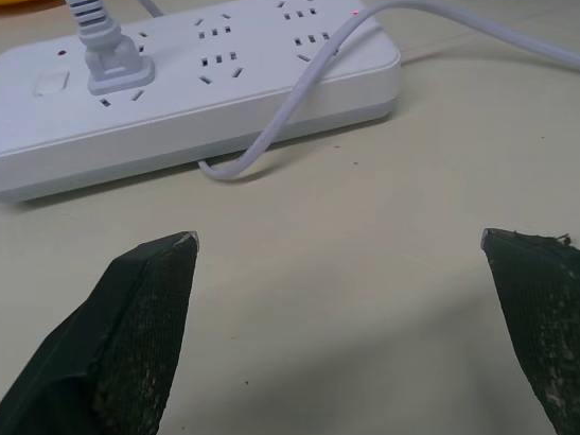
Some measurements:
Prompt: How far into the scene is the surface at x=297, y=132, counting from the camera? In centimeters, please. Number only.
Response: 19.9

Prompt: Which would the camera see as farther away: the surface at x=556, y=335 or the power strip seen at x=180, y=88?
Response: power strip seen at x=180, y=88

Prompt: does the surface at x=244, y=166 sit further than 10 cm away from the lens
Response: yes

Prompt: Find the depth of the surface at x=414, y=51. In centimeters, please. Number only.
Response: 23.5

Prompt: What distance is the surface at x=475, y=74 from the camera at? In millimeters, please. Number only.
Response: 214

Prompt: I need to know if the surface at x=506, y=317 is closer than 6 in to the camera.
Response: yes

